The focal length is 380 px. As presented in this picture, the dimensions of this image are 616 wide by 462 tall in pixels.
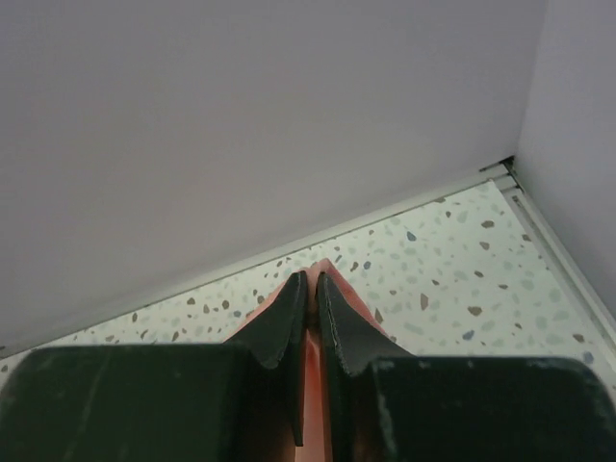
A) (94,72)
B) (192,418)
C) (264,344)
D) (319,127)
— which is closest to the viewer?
(192,418)

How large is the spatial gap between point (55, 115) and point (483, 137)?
59.2 centimetres

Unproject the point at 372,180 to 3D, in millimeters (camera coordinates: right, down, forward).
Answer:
(95, -94, 633)

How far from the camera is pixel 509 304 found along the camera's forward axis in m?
0.547

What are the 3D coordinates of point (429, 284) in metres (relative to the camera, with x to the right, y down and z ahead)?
(0.180, 0.075, 0.597)

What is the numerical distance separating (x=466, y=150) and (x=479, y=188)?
0.238ft

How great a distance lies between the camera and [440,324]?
0.563m

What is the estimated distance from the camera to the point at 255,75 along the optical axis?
42.8 centimetres

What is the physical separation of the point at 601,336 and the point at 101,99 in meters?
0.681

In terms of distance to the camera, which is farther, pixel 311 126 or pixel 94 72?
pixel 311 126

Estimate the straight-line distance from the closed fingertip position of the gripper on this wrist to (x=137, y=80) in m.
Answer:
0.366

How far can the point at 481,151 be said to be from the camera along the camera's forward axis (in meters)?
0.637

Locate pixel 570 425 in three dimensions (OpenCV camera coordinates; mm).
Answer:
(20, 15, 30)

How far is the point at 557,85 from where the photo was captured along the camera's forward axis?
480 millimetres

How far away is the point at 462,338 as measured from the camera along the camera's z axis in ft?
1.787

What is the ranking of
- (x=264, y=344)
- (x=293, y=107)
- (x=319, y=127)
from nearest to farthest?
(x=264, y=344) < (x=293, y=107) < (x=319, y=127)

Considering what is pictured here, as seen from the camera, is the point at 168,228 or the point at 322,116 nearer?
the point at 322,116

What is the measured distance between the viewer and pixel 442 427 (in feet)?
0.099

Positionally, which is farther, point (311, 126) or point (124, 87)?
point (311, 126)

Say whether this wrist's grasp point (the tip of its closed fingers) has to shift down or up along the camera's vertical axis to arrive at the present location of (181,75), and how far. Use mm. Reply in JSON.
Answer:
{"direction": "up", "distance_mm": 193}

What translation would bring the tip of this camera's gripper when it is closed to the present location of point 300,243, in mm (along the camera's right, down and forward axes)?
(-26, -7, 559)

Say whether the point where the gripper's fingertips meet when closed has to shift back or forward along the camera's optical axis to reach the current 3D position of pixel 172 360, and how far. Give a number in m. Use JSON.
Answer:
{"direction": "back", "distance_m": 0.116}

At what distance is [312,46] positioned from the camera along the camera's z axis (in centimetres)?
41.7

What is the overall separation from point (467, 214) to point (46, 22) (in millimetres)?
601

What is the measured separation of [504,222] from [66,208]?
660 millimetres

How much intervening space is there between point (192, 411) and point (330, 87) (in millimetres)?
479

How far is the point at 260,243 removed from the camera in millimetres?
705
